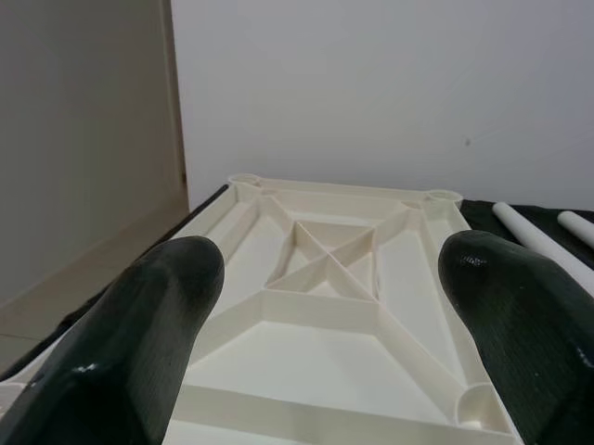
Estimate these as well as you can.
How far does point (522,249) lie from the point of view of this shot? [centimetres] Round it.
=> 8 cm
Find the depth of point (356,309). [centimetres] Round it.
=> 32 cm
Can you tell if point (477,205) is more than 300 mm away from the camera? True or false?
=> True
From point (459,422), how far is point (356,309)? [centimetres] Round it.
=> 12 cm
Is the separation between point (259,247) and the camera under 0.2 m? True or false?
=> False
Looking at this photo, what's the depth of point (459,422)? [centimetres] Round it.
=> 22 cm
